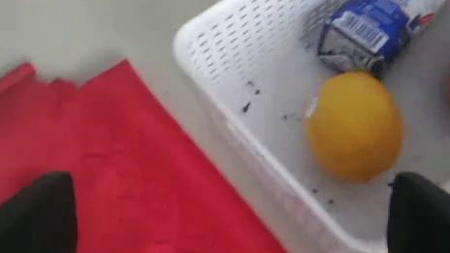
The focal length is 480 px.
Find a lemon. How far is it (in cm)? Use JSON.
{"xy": [355, 127], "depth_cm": 26.0}
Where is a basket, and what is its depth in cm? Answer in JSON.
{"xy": [242, 34], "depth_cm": 28.6}
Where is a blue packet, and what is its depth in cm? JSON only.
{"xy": [388, 7], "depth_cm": 29.3}
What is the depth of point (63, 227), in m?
0.11
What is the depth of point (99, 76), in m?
0.33
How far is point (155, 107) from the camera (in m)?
0.32
